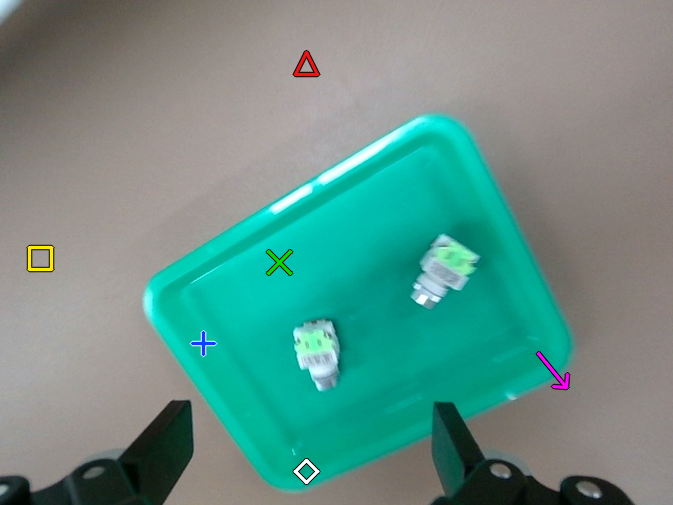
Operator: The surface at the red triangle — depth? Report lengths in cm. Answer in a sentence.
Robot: The depth of the surface at the red triangle is 34.7cm.
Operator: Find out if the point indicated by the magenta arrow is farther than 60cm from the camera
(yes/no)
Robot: no
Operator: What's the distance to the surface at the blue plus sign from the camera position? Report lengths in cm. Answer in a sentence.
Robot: Looking through the camera, the surface at the blue plus sign is about 40.5cm away.
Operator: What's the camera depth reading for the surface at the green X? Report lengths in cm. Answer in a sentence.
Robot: The distance between the camera and the surface at the green X comes out to 39.0cm.
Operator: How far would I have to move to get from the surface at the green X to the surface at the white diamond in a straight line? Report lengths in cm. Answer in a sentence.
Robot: The distance of the surface at the green X from the surface at the white diamond is about 21.8cm.
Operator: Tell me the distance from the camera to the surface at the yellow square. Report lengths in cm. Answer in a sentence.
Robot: The surface at the yellow square has a depth from the camera of 40.7cm.
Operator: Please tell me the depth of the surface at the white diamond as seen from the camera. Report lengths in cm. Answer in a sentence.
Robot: The range from the camera to the surface at the white diamond is 41.5cm.
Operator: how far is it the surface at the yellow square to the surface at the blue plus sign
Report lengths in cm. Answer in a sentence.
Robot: From the surface at the yellow square to the surface at the blue plus sign it is 18.6cm.
